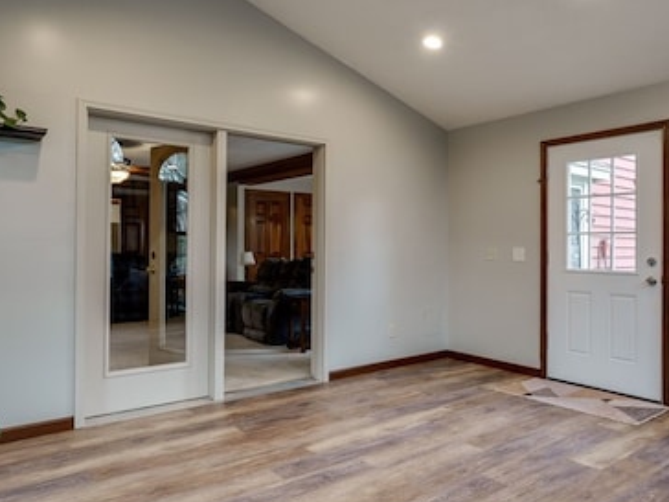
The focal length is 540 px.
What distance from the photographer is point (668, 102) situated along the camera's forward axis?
13.0ft

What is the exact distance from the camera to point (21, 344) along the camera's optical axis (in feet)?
10.8

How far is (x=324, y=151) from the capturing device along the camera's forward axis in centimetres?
463

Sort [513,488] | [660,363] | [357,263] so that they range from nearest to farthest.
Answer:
[513,488], [660,363], [357,263]

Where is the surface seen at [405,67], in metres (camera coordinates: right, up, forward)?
(0.61, 1.57, 4.57)

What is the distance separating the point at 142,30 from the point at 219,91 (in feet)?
2.12

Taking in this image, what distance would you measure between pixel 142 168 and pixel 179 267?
0.76 meters

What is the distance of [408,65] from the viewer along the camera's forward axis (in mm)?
4528

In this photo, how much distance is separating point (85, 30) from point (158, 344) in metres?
2.17

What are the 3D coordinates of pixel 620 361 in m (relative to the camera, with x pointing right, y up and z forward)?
(2.26, -0.87, 4.25)

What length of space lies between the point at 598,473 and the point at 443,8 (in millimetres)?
3043

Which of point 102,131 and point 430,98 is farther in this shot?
point 430,98

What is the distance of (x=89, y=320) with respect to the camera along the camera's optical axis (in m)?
3.59

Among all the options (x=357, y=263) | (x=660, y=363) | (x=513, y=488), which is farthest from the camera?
(x=357, y=263)

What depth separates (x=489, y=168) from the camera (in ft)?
17.1

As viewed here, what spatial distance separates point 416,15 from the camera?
3.85 meters

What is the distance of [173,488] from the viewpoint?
8.74ft

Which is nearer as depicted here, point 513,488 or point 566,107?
point 513,488

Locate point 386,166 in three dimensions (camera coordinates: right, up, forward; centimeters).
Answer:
(50, 80, 507)

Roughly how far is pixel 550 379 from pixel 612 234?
53.2 inches

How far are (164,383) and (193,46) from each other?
2.43 metres

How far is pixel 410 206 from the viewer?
5267mm

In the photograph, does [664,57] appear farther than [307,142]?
No
